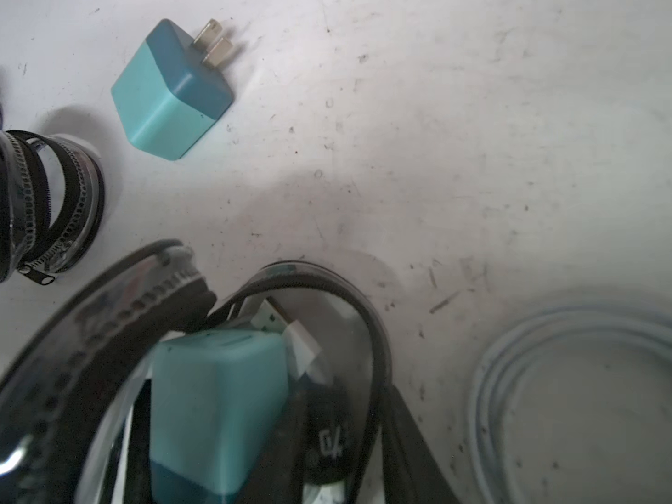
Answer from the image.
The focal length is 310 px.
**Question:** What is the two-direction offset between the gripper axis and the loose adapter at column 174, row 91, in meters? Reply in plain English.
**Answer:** Move 0.073m left and 0.077m up.

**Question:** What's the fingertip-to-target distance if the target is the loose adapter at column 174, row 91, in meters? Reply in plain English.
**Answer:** The loose adapter at column 174, row 91 is 0.131m away.

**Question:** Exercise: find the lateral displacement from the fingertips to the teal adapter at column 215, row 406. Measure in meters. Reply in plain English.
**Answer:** About 0.034m left, I think.

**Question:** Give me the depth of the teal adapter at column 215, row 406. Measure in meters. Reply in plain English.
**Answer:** About 0.079m from the camera.

